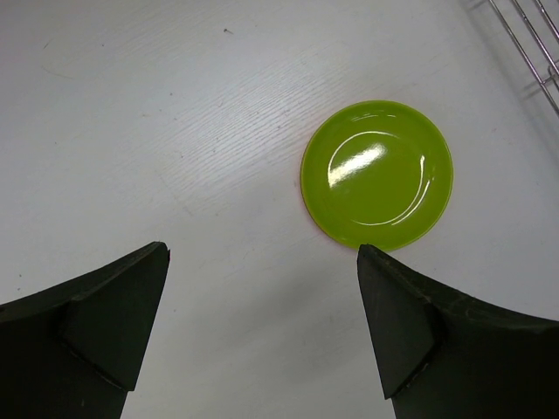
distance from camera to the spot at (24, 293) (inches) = 15.1
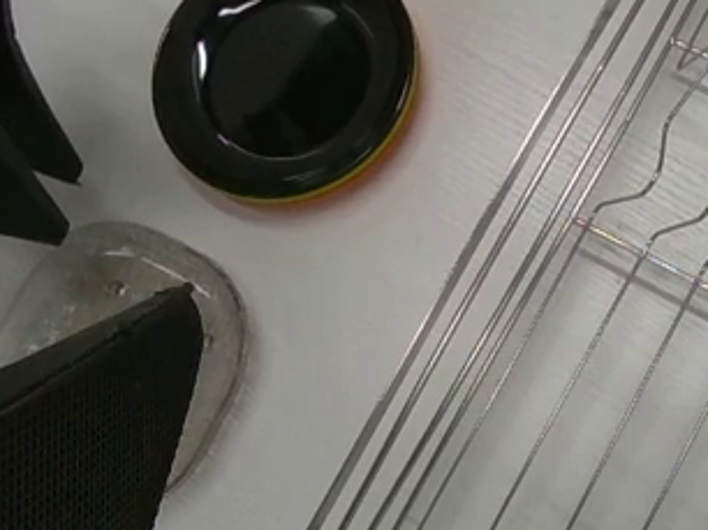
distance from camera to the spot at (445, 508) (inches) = 18.0
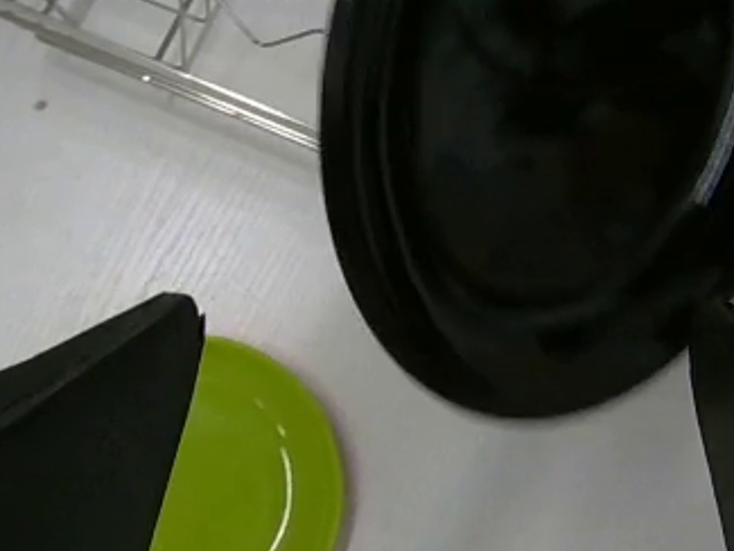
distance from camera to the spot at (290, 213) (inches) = 18.8
